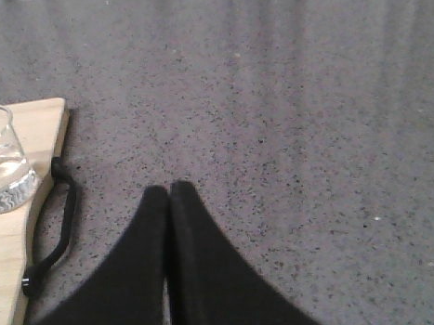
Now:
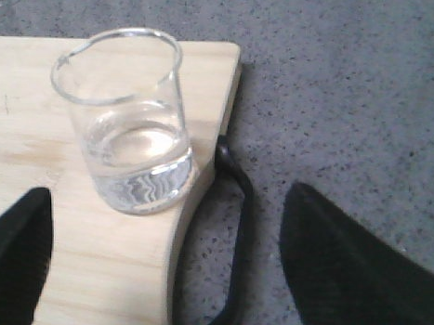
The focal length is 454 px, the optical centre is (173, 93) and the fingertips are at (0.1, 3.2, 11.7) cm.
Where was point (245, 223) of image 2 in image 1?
[70, 202]
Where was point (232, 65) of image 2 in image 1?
[60, 112]
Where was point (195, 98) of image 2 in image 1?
[35, 138]
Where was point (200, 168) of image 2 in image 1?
[41, 179]
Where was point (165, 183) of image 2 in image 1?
[18, 191]
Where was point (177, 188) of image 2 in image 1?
[26, 193]
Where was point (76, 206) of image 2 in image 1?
out of view
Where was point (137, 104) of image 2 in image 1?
out of view
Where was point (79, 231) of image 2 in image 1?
out of view
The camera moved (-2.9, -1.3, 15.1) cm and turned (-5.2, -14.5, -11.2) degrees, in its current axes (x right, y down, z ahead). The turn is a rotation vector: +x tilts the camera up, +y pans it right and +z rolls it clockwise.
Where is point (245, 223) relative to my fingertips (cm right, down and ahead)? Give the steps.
In image 1: (70, 202)
Lens distortion: small
Corrected for the turn = (70, 202) rotated by (5.2, 14.5, 11.2) degrees = (172, 147)
Disparity in y = 147 - 223 = -76 px
Pixels from centre = 147 - 93 = 54 px
Depth = (focal length * move down - pixels from centre * move ahead) / disparity = (454 * (-1.3) - 54 * 15.1) / (-76) = (-590.2 - 815.4) / (-76) = -1405.6 / (-76) = 18.5 cm
Right of the camera = (x - centre x) * depth / focal length = (245 - 173) * 18.5 / 454 = 2.9 cm
Down from the camera = (y - centre y) * depth / focal length = (223 - 93) * 18.5 / 454 = 5.3 cm
From the fingertips = (right, down, depth) - fingertips = (2.9, 5.3, 18.5) - (0.1, 3.2, 11.7) = (2.8, 2.1, 6.8) cm
Between the fingers? no
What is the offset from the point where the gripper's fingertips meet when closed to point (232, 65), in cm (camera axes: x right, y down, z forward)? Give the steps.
In image 1: (60, 112)
Lens distortion: small
Corrected for the turn = (60, 112) rotated by (5.2, 14.5, 11.2) degrees = (179, 60)
Disparity in x = 179 - 232 = -53 px
Pixels from centre = 179 - 173 = 6 px
Depth = (focal length * move right - pixels from centre * move ahead) / disparity = (454 * (-2.9) - 6 * 15.1) / (-53) = (-1316.6 - 90.6) / (-53) = -1407.2 / (-53) = 26.6 cm
Right of the camera = (x - centre x) * depth / focal length = (232 - 173) * 26.6 / 454 = 3.5 cm
Down from the camera = (y - centre y) * depth / focal length = (65 - 93) * 26.6 / 454 = -1.6 cm
From the fingertips = (right, down, depth) - fingertips = (3.5, -1.6, 26.6) - (0.1, 3.2, 11.7) = (3.4, -4.8, 14.9) cm
Between the fingers? no
